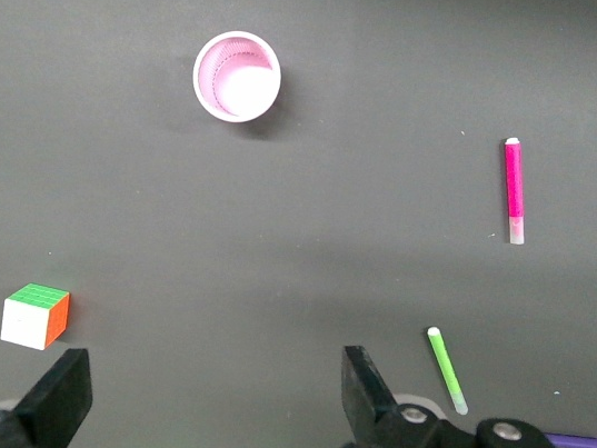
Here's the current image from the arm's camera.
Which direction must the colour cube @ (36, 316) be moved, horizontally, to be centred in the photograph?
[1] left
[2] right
2
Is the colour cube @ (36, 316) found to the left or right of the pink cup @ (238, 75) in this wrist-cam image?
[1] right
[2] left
2
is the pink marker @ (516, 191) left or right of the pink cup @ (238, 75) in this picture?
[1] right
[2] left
1
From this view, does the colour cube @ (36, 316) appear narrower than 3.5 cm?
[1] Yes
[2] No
2
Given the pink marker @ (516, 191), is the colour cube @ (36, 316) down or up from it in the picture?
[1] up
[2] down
2
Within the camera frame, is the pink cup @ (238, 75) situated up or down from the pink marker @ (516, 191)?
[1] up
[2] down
1
